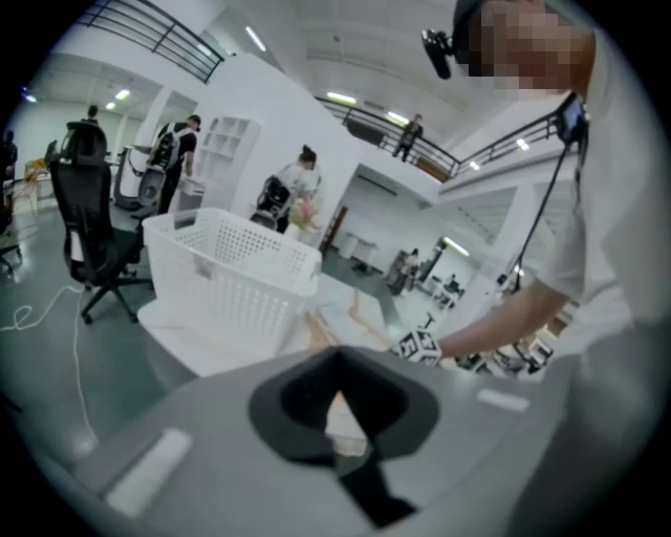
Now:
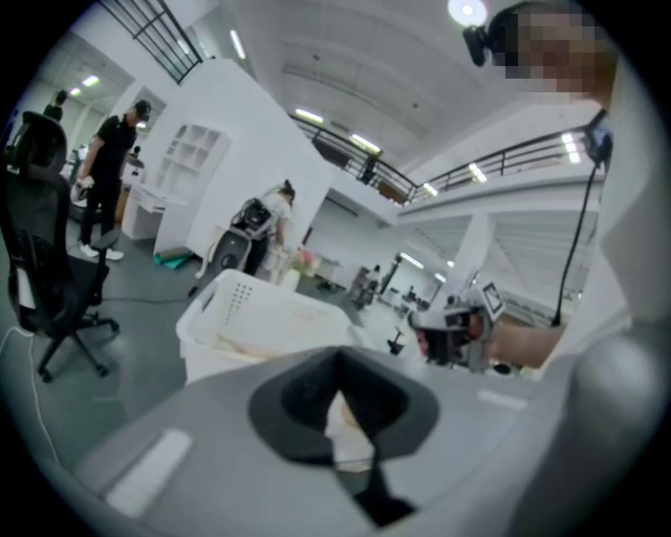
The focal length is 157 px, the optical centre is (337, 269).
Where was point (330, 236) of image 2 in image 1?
[368, 217]
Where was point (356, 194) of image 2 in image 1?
[392, 171]
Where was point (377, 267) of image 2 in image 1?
[416, 251]
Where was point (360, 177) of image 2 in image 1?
[396, 154]
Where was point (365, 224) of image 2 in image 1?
[405, 205]
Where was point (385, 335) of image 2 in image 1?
[418, 322]
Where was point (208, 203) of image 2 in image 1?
[244, 187]
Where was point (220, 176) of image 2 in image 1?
[254, 161]
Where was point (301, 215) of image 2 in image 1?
[330, 192]
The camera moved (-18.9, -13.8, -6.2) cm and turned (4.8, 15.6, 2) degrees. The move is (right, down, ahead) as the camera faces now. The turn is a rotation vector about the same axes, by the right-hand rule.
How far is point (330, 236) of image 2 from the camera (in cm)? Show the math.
Same point in image 1: (368, 217)
Lens distortion: small
Corrected for the turn = (368, 217) rotated by (-4.8, -15.6, -2) degrees = (323, 232)
Shift in x = 323 - 330 = -7 px, too small to triangulate
Estimated depth ≈ 446.9 cm
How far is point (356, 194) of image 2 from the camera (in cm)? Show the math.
Same point in image 1: (392, 171)
Lens distortion: too large to triangulate
Estimated depth ≈ 345.1 cm
